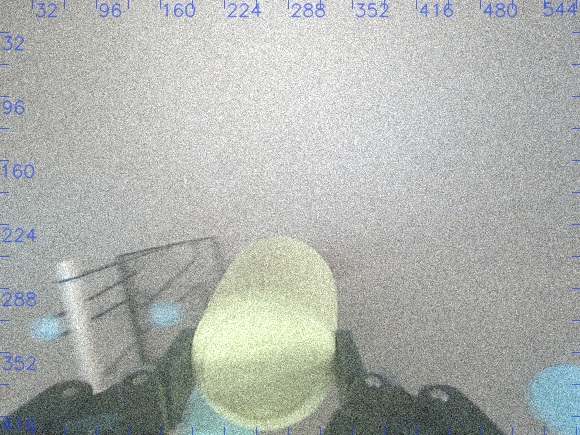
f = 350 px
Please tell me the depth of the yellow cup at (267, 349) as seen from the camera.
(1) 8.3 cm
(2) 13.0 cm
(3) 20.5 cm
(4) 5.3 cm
(2)
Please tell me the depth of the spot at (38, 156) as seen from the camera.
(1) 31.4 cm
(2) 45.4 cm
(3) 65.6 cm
(2)
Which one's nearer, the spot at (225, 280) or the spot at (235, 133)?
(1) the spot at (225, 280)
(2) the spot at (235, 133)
(1)
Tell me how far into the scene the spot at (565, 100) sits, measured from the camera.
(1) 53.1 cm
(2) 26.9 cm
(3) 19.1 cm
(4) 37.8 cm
(4)
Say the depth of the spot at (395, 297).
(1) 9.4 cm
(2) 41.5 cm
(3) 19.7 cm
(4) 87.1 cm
(2)
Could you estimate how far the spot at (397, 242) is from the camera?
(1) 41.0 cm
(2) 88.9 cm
(1)
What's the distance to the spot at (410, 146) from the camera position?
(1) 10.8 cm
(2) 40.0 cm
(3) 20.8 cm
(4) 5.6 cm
(2)
